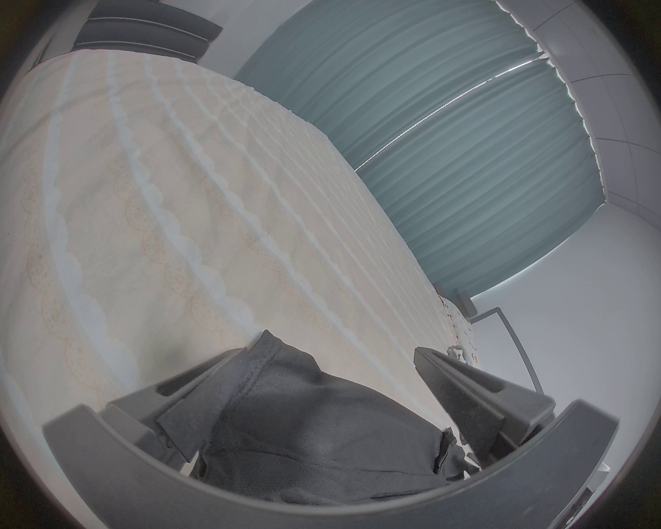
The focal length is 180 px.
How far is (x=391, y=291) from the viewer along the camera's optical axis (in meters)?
0.407

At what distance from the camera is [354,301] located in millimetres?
254

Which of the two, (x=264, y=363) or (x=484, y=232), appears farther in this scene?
(x=484, y=232)

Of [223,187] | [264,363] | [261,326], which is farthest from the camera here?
[223,187]

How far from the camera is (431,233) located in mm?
1464

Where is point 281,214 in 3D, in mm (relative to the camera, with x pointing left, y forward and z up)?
(62, 216, 63)

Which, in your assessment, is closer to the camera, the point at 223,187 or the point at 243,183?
the point at 223,187

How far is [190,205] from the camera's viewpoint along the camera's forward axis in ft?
0.401

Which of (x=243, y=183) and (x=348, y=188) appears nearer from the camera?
(x=243, y=183)

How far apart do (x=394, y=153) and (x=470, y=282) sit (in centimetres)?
146.9

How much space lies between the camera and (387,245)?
61.5 centimetres

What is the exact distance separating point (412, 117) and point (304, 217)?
151.4cm

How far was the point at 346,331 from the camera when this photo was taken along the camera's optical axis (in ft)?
0.669

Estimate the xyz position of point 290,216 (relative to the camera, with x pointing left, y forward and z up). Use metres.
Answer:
(0.054, 0.231, 0.064)

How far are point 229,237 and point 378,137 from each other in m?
1.552

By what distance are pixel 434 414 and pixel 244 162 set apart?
1.905ft

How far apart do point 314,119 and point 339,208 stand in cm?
144.0

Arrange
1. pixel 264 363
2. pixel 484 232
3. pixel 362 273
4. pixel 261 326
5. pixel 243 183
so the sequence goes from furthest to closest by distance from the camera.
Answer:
pixel 484 232, pixel 362 273, pixel 243 183, pixel 261 326, pixel 264 363

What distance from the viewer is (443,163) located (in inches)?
46.01

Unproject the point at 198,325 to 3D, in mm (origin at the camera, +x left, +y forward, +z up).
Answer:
(82, 92, -38)

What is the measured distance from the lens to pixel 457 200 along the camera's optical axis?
126.5 centimetres

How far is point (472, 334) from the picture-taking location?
117.5 cm

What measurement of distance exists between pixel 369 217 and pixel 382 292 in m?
0.344
